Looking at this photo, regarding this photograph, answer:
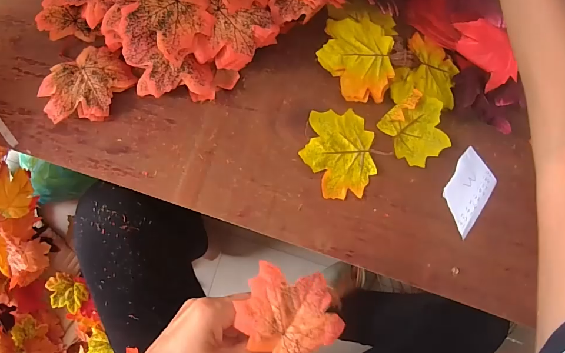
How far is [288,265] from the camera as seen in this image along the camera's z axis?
0.817 metres

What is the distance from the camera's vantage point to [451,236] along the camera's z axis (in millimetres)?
407

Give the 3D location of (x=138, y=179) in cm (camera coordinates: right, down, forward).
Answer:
(-13.9, 0.0, 33.6)

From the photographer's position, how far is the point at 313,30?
15.53 inches

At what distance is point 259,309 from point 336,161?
0.183m

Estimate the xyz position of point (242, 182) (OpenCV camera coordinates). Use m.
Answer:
(-0.040, 0.006, 0.359)

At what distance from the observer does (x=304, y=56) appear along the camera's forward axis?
0.387m

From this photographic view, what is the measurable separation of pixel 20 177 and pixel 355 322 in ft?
2.012

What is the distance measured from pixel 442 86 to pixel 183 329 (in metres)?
0.385

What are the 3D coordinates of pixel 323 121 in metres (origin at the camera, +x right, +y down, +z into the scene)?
(0.044, -0.059, 0.381)

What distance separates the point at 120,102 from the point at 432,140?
345 mm

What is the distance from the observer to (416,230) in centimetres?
39.6

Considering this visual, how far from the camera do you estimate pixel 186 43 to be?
0.304 m

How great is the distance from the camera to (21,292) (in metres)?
0.669

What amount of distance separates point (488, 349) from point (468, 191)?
271 millimetres

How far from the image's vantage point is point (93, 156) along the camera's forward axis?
1.078 ft

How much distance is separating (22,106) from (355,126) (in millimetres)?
364

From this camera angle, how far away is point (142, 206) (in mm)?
338
